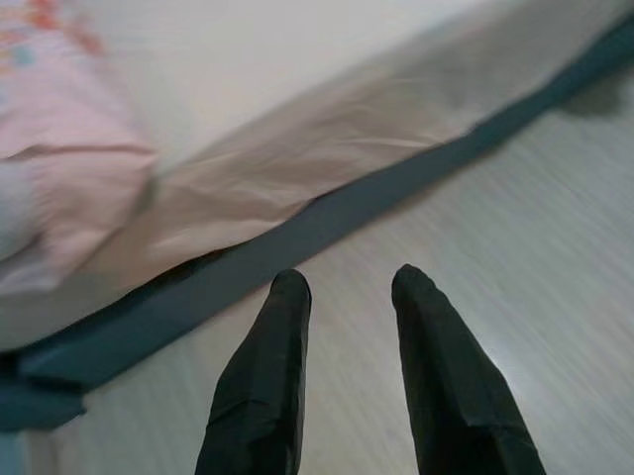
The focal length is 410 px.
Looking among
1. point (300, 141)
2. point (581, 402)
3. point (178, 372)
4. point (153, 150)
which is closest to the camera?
point (153, 150)

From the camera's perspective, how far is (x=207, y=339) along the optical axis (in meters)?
0.86

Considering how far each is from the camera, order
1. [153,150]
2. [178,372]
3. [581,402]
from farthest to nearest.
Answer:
1. [178,372]
2. [581,402]
3. [153,150]

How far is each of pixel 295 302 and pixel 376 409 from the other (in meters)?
0.71

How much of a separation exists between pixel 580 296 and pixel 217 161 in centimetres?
70.1

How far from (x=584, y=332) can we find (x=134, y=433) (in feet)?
2.90

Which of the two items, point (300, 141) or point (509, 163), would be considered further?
point (509, 163)

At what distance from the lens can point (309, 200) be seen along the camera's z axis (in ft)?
2.10

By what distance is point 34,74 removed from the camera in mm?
421

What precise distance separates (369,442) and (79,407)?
0.60 meters

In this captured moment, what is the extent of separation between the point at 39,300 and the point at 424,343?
598 mm

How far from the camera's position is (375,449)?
69.0 centimetres

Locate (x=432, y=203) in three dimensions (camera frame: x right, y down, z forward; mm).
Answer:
(254, -74, 899)

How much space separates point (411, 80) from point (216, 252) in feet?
1.31

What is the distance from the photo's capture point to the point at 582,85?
913 mm

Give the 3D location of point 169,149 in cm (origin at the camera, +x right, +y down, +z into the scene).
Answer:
(-18.1, -10.6, 49.1)

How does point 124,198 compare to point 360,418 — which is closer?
point 124,198

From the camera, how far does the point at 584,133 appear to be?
915 mm

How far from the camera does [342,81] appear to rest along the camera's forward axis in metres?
0.52

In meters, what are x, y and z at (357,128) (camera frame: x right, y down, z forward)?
(0.055, -0.154, 0.573)

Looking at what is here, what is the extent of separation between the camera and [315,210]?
0.70 meters

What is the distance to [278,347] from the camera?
7.1 cm

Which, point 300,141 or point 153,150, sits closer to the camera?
point 153,150
